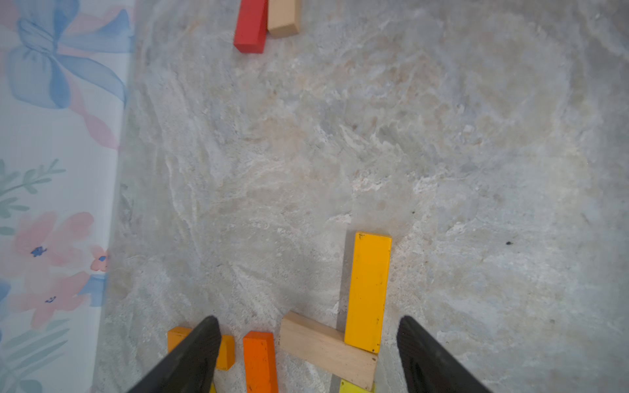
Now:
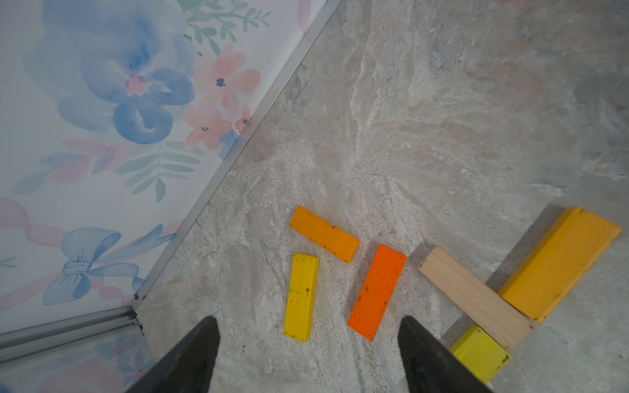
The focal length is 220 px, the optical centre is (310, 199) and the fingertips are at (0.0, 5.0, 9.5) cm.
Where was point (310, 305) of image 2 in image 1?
out of view
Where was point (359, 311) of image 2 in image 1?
out of view
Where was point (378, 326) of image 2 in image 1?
out of view
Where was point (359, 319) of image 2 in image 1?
out of view
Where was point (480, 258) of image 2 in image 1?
[323, 306]
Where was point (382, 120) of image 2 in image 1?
[203, 210]
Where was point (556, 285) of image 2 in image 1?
[373, 310]
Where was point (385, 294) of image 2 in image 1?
[265, 385]
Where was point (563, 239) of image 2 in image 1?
[360, 267]
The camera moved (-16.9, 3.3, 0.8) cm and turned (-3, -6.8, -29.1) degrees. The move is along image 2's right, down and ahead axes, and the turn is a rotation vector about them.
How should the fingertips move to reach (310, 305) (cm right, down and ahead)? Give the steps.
In image 1: out of view, so can't triangulate
Depth ≈ 25.5 cm
Right of the camera ≈ 0.0 cm
Down from the camera ≈ 11.5 cm
From the fingertips = (right, down, depth) − fingertips = (0.0, 11.5, 25.5) − (0.0, 5.0, 9.5) = (0.0, 6.5, 16.0) cm
Between the fingers? no
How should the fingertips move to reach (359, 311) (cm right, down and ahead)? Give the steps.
In image 1: out of view, so can't triangulate
Depth ≈ 23.1 cm
Right of the camera ≈ 5.1 cm
Down from the camera ≈ 11.0 cm
From the fingertips = (right, down, depth) − fingertips = (5.1, 11.0, 23.1) − (0.0, 5.0, 9.5) = (5.1, 6.0, 13.6) cm
Between the fingers? no
